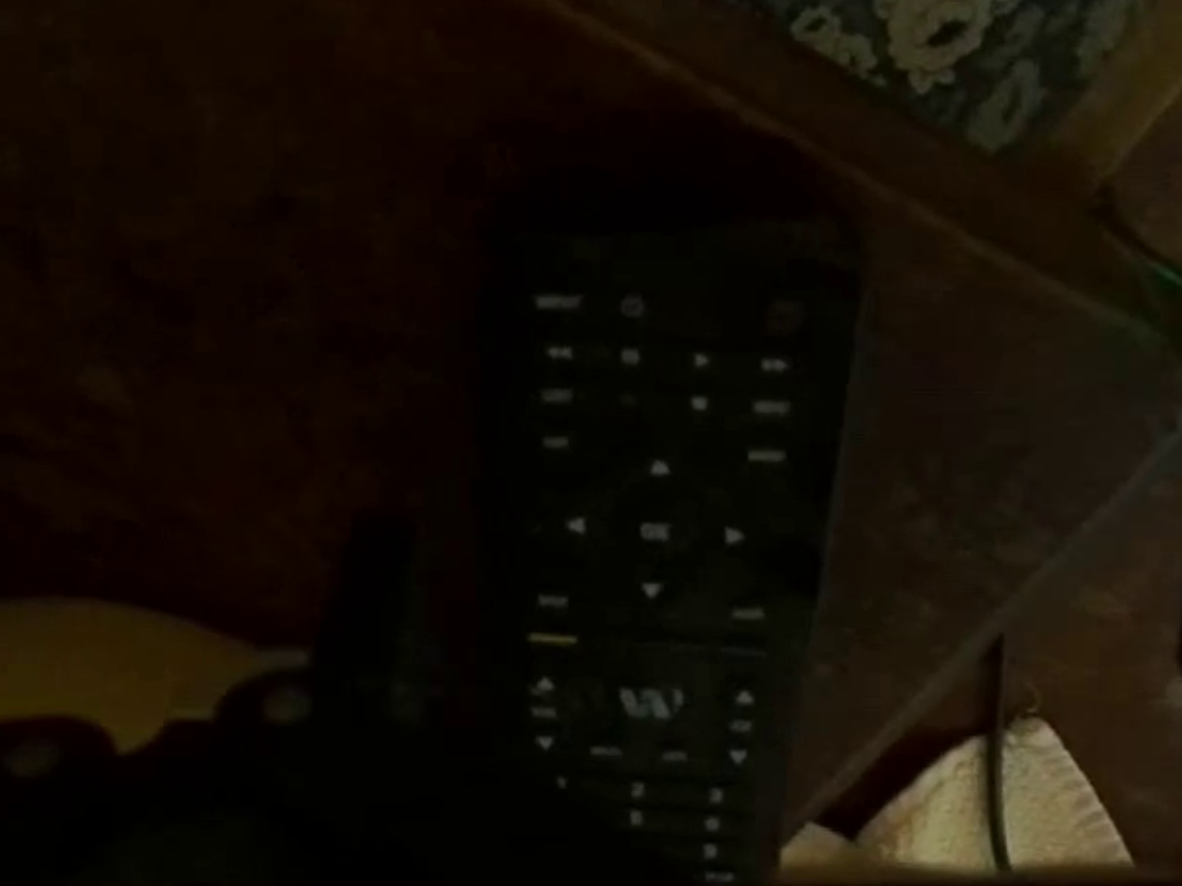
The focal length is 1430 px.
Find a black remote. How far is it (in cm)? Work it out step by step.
Pixel: (670, 345)
Edges: (485, 511), (820, 560)
Span in pixels = √((820 − 485)² + (560 − 511)²) = 339 px
Actual span ≈ 5.2 cm
Distance from the camera = focal length × actual span ÷ span in pixels = 1430 × 5.2 ÷ 339 = 21.9 cm
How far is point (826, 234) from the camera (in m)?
0.197
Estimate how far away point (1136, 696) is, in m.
0.422
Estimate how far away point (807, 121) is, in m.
0.210
